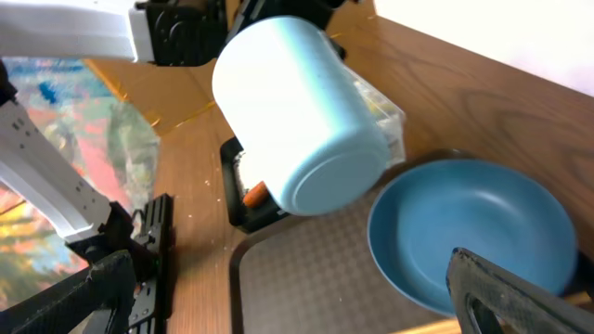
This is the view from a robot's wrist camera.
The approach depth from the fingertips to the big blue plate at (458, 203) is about 10.8 in.
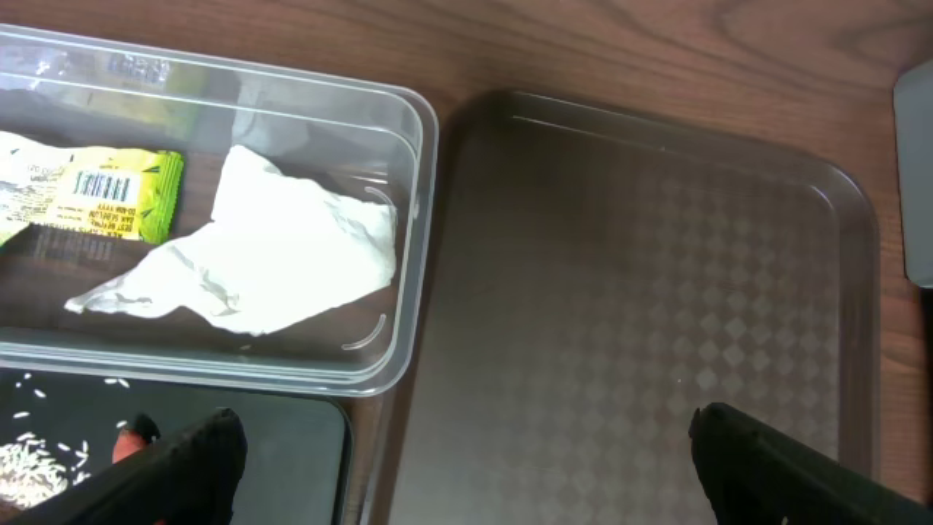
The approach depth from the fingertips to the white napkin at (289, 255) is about 6.7 in.
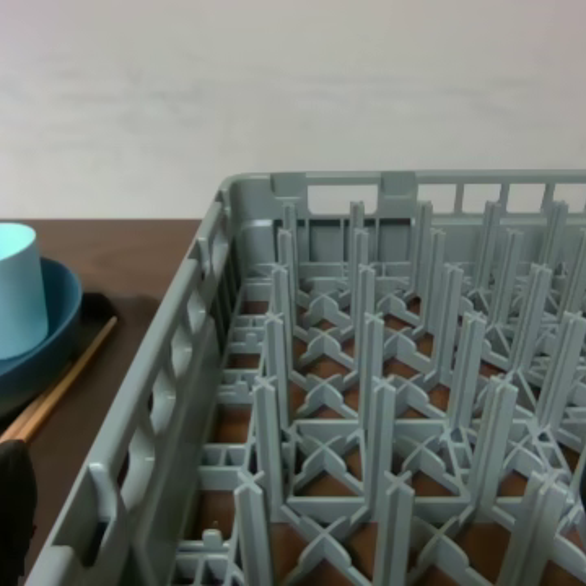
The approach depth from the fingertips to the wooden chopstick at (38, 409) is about 7.9 in.
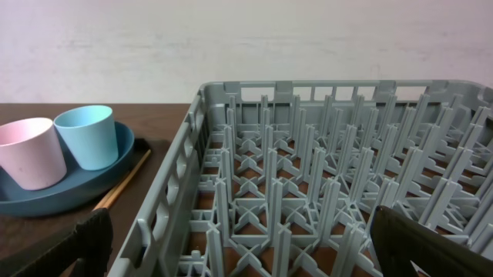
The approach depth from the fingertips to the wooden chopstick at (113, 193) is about 7.9 in.
